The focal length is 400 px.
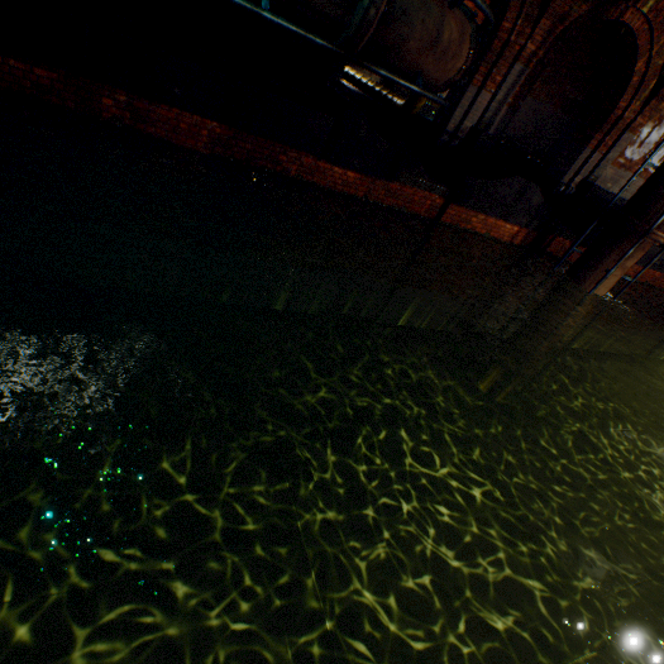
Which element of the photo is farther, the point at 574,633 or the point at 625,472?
the point at 625,472

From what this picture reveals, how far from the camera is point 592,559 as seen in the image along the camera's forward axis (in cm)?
927

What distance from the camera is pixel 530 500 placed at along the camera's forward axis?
988 centimetres

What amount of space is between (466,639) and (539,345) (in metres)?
6.82

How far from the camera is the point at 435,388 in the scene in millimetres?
11180

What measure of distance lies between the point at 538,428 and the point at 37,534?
12.1 meters

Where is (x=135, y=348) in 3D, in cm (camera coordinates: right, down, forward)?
(-375, 32, 749)

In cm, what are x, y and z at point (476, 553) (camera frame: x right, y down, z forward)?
(274, 426, 805)

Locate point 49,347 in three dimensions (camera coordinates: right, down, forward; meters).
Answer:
(-4.89, 0.27, 6.71)

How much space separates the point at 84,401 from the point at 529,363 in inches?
417

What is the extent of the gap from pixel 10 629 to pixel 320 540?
4097mm

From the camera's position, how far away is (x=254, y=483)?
22.8ft

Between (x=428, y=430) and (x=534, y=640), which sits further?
(x=428, y=430)

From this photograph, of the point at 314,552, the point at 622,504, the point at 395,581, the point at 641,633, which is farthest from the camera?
the point at 622,504

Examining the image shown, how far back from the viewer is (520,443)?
11.4 metres

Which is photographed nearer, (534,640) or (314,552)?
(314,552)

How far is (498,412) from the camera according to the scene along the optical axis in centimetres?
1177

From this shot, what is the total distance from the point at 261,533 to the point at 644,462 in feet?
43.7

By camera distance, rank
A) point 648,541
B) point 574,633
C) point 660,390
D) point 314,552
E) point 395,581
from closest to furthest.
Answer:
point 314,552 < point 395,581 < point 574,633 < point 648,541 < point 660,390

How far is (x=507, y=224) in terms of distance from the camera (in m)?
10.2

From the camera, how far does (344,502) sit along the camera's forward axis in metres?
7.58

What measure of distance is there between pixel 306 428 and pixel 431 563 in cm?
329

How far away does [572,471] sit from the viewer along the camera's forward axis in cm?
1157
